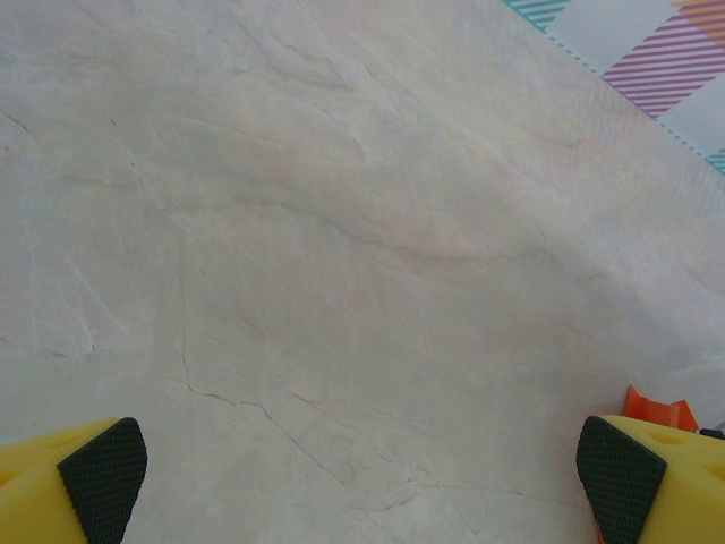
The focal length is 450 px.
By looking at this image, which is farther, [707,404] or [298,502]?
[707,404]

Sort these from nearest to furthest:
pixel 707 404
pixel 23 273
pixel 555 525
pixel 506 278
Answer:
1. pixel 23 273
2. pixel 555 525
3. pixel 506 278
4. pixel 707 404

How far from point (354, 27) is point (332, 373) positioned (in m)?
0.275

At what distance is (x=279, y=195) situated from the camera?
27.3 cm

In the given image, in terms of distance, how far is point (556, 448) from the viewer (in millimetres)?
290

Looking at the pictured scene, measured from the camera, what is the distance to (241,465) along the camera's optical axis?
21.2cm

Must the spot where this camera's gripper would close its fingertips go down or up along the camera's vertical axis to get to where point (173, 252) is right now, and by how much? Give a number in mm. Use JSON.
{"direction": "up", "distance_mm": 46}

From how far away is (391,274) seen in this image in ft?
0.936

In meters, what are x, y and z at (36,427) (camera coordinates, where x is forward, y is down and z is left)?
(0.186, 0.065, 0.135)

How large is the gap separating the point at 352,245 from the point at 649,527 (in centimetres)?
22.4

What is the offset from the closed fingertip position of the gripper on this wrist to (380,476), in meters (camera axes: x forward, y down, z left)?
(0.144, 0.073, -0.012)

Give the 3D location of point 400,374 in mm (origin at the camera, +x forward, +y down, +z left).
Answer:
(263, 60, -26)

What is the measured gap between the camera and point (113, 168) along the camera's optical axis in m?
0.238

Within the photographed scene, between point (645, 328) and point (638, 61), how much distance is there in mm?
309

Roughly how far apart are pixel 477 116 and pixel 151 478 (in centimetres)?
34.9

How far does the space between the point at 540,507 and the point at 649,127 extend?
43.9cm

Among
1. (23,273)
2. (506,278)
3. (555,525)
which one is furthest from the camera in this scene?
(506,278)

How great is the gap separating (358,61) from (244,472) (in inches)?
11.64

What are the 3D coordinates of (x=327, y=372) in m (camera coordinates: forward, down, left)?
(0.246, 0.054, 0.015)

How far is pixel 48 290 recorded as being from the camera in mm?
205

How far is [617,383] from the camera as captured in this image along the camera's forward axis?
33.3 cm

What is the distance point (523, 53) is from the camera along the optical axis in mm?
444

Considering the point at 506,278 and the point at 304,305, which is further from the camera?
the point at 506,278

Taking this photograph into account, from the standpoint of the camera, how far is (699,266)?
43.5 cm

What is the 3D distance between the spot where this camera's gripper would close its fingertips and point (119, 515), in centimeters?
4.8

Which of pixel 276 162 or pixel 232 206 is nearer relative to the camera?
pixel 232 206

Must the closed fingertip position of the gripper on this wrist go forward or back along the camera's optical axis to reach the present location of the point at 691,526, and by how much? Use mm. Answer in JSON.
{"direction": "back", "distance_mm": 29}
